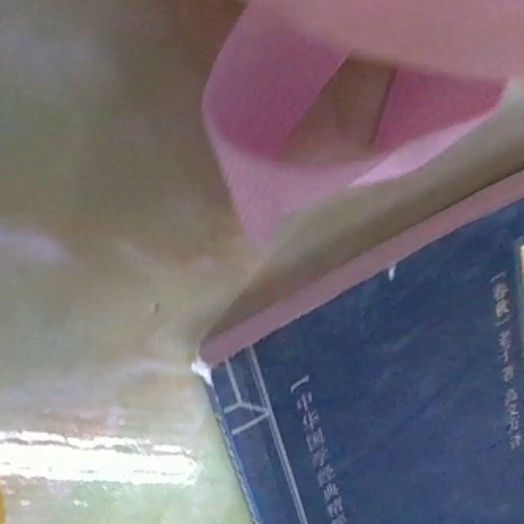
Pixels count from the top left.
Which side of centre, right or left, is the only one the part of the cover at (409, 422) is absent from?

Left.

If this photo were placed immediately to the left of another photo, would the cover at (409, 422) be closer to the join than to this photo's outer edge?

Yes.

